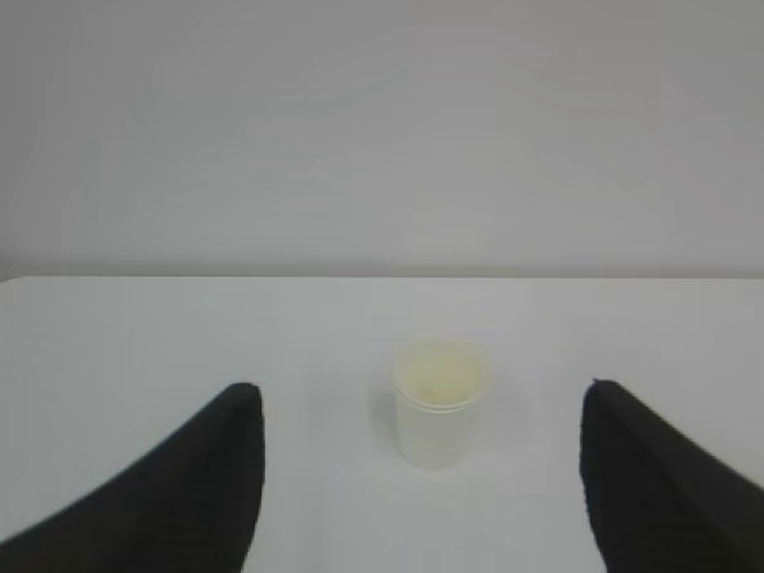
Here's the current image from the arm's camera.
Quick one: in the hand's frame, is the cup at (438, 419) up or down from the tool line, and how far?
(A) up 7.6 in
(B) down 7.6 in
B
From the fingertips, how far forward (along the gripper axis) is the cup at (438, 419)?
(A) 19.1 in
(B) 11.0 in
B
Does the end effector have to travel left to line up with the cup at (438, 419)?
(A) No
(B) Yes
A
